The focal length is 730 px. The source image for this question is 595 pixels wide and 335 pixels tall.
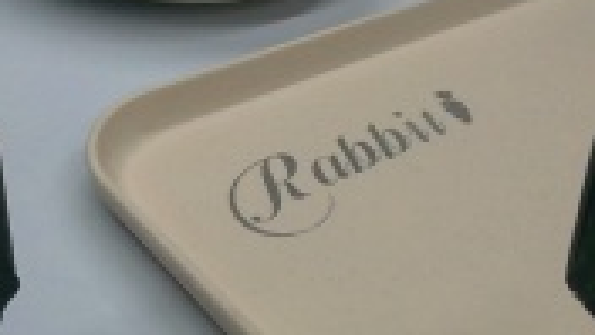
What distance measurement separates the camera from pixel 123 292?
0.167 meters

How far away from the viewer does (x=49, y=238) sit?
0.179 metres

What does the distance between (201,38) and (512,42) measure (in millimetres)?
121

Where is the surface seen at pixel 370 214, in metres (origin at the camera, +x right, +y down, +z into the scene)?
(0.019, 0.013, 0.198)

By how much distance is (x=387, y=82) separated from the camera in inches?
10.17

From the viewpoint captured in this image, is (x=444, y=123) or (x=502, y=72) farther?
(x=502, y=72)

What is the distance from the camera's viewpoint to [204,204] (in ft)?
0.636

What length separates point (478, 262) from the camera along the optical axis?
18.6cm

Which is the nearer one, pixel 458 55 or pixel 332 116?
pixel 332 116

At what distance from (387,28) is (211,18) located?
0.070m

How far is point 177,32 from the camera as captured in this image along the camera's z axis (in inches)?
11.09

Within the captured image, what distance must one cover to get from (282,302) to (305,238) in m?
0.024

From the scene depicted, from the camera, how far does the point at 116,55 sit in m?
0.262

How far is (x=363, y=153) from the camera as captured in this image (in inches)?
8.72

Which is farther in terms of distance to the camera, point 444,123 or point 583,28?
point 583,28

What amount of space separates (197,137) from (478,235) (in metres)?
0.085

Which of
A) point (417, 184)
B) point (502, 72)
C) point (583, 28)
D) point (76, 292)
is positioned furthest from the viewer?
point (583, 28)

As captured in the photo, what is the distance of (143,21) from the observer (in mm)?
286

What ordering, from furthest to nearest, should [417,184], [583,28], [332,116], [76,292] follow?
[583,28] → [332,116] → [417,184] → [76,292]

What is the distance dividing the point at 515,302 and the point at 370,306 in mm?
35

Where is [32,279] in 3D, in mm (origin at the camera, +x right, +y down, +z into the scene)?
(-63, 26, 168)

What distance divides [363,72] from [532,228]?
0.293 ft

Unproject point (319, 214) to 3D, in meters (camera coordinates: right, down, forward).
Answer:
(0.005, 0.013, 0.195)
